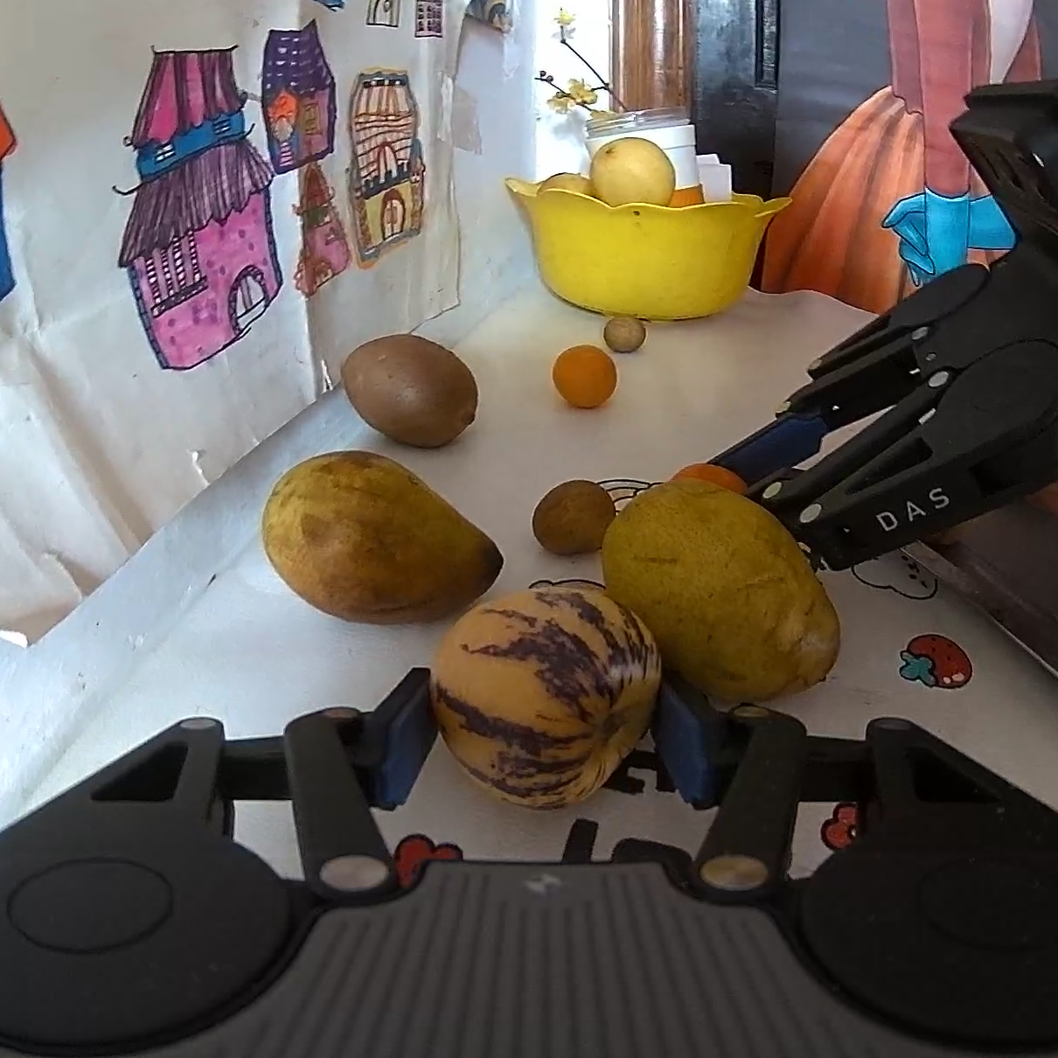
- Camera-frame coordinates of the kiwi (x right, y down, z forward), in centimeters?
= (-5.9, -6.2, 28.1)
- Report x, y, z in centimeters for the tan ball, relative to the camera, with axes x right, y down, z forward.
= (5.3, -12.9, 41.1)
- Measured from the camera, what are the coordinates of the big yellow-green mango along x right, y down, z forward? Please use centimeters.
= (4.1, 1.6, 15.1)
